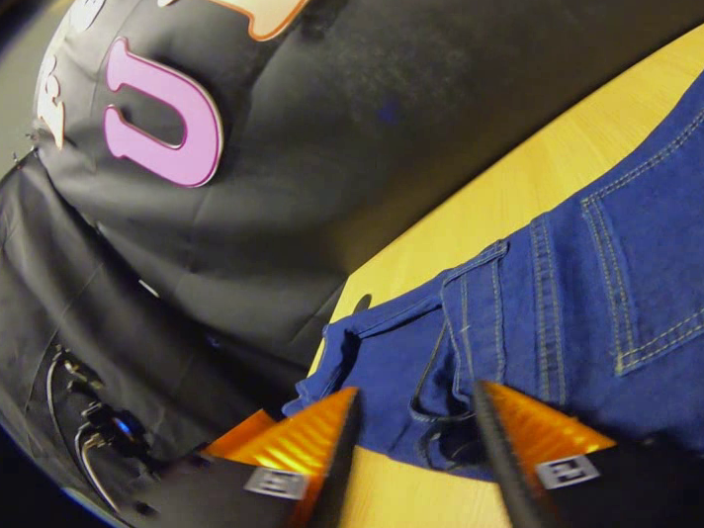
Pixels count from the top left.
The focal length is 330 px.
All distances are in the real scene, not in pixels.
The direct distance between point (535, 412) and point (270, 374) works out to 720 mm.
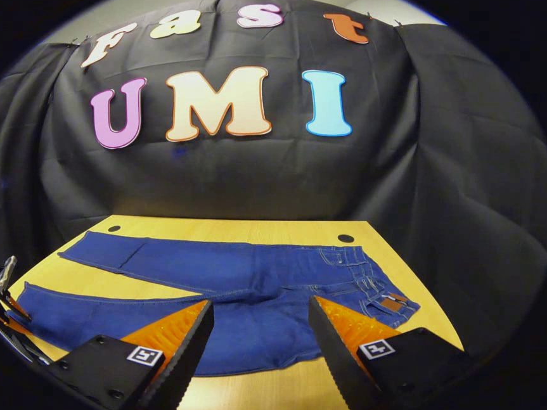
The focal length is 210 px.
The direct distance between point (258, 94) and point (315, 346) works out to 679 mm.
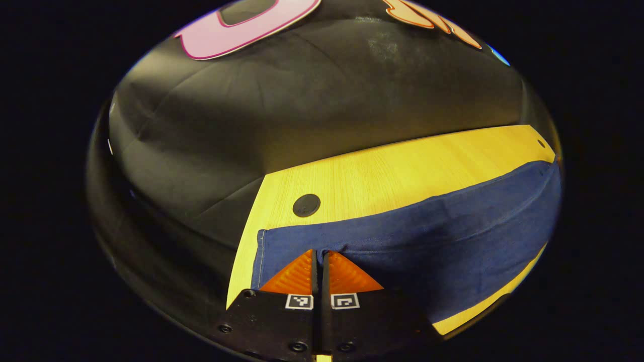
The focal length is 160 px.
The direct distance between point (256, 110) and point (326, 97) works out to 100 mm.
